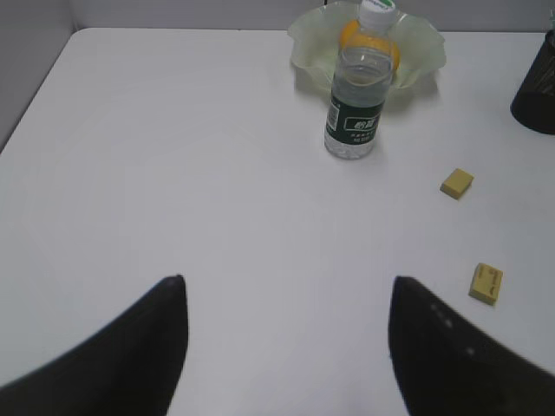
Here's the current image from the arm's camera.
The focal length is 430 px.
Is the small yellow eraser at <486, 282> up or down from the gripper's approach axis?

Down.

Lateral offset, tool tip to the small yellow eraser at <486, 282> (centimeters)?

Right: 18.3 centimeters.

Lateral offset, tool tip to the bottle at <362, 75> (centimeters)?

Right: 8.0 centimeters.

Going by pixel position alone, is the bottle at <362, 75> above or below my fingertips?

Above.

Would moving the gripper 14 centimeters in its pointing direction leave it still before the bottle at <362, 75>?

Yes.

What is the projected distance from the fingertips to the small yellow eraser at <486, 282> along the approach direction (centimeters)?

23.0 centimeters.

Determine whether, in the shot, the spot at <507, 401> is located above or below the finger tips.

Below.

